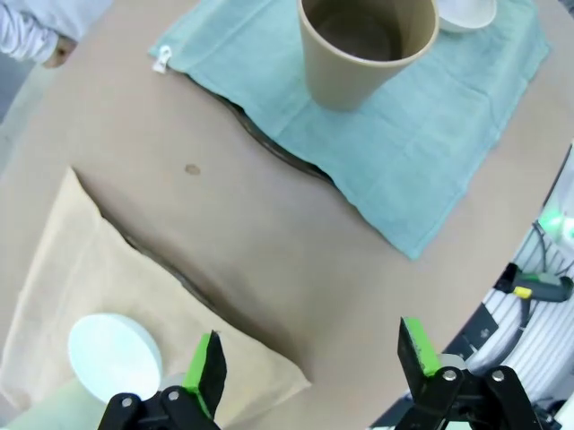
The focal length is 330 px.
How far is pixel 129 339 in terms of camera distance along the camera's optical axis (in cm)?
28.5

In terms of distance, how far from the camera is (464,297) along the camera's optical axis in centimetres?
34.1

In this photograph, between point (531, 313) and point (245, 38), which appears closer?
point (245, 38)

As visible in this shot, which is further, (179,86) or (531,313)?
(531,313)

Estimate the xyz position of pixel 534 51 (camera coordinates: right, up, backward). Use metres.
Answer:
(0.344, 0.235, -0.313)

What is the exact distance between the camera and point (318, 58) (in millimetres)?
193

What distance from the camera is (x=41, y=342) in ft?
1.111

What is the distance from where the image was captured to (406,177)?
12.49 inches

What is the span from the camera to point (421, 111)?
1.047 ft

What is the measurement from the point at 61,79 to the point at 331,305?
1.414 ft

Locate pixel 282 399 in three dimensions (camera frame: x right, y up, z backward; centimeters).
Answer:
(-0.6, -21.5, -35.0)

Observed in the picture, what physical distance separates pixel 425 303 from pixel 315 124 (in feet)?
0.763

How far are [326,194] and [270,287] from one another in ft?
0.370

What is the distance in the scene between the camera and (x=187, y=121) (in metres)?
0.324

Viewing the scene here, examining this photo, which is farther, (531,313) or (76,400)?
(531,313)

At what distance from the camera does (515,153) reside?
0.327 metres

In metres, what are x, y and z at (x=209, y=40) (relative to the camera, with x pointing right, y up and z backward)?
(-0.081, 0.188, -0.299)

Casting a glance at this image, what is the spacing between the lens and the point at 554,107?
0.321m

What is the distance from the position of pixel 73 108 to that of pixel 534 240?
29.78 inches

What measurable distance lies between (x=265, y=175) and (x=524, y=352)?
0.620 m

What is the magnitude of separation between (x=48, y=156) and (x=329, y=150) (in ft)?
1.113
